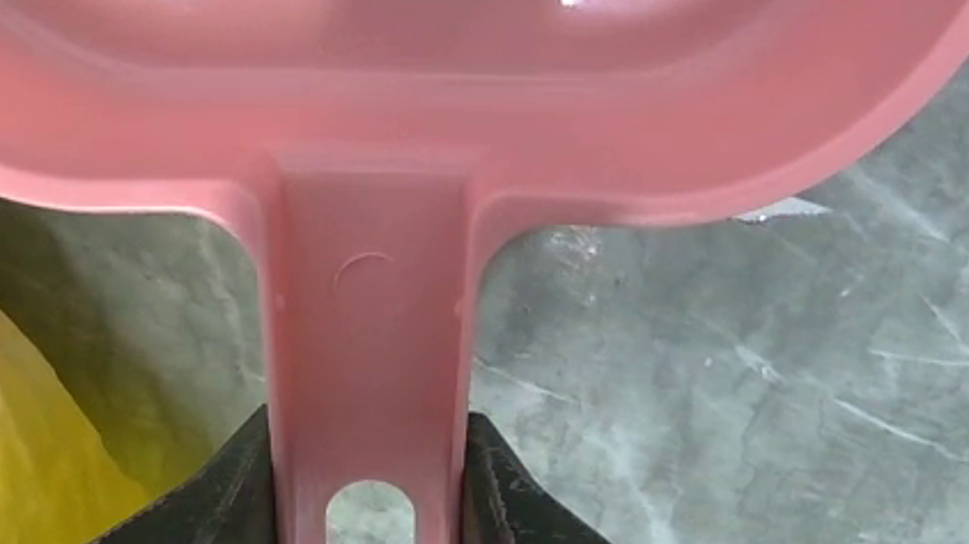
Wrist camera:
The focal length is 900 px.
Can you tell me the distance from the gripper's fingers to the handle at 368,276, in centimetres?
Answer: Around 4.6 centimetres to the handle at 368,276.
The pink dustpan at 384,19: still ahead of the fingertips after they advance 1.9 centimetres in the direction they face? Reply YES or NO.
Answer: YES.
